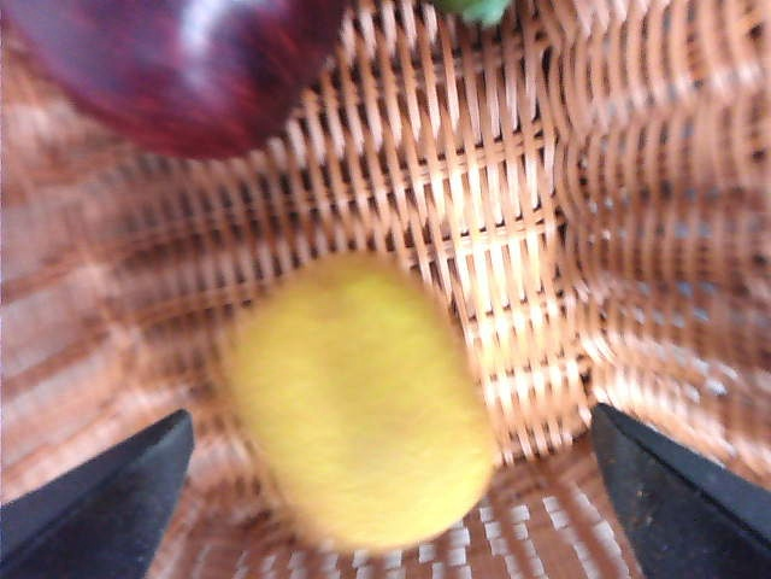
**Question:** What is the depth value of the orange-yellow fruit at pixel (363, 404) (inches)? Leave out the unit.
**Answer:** 4.6

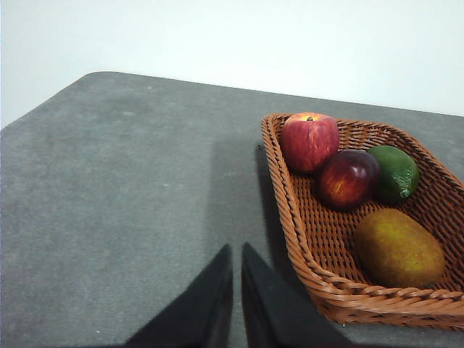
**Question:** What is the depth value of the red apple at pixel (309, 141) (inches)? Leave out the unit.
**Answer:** 14.5

